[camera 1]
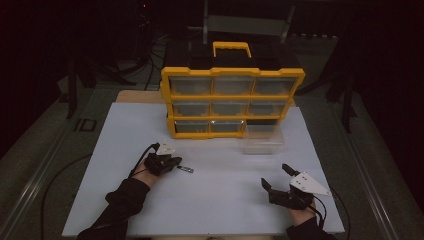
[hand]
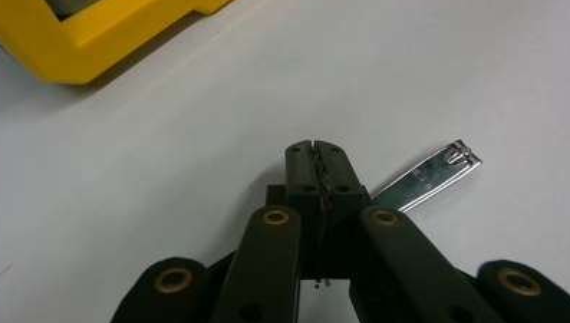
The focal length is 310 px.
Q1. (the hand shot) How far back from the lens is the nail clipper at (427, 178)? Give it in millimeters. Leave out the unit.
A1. 108

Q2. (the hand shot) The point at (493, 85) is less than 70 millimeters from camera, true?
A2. no

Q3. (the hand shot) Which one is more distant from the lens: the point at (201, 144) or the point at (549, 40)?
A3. point at (549, 40)

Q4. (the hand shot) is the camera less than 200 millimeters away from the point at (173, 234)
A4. yes

